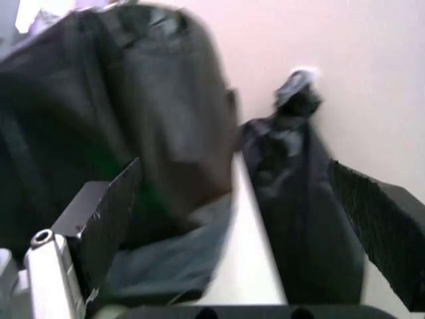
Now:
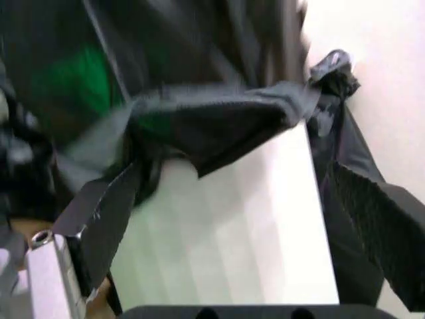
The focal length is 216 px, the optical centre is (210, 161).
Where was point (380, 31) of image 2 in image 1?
[334, 47]
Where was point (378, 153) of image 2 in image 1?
[346, 161]
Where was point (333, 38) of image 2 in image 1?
[294, 59]
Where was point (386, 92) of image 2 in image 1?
[346, 103]
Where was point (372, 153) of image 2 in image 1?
[341, 161]
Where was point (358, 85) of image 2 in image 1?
[320, 101]
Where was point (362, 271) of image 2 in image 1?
[341, 279]
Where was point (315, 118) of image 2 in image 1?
[283, 140]
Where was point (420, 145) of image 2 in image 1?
[381, 147]
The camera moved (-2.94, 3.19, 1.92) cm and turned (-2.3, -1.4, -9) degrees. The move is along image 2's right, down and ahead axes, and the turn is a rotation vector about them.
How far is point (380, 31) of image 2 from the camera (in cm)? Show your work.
Same point in image 1: (334, 47)
Lens distortion: small, but non-square pixels can throw off triangulation
Depth by eye: about 36.9 cm
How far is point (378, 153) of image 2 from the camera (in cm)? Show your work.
Same point in image 1: (346, 161)
Lens distortion: small
With the camera's turn undone = (346, 161) rotated by (2.3, 1.4, 9) degrees = (352, 174)
Shift in x = 352 - 378 = -26 px
Pixels from centre = 352 - 210 = 142 px
Depth = (focal length * move right - pixels from centre * move ahead) / shift = (216 * (-2.94) - 142 * 1.92) / (-26) = (-635.04 - 272.64) / (-26) = -907.68 / (-26) = 34.9 cm
